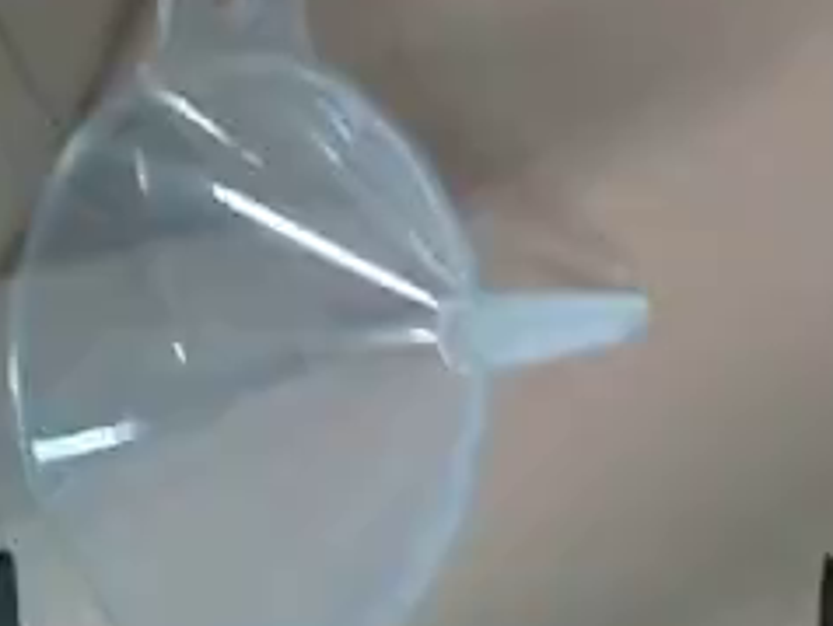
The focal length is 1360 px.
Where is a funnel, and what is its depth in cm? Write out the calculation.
Pixel: (257, 330)
Edges: (38, 499), (419, 153)
Apparent size = √((419 − 38)² + (499 − 153)²) = 515 px
Real size ≈ 9.2 cm
Depth = focal length × real size / apparent size = 1360 × 9.2 / 515 = 24.3 cm
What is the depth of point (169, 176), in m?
0.223
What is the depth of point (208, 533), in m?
0.265
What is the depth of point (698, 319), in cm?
31.8
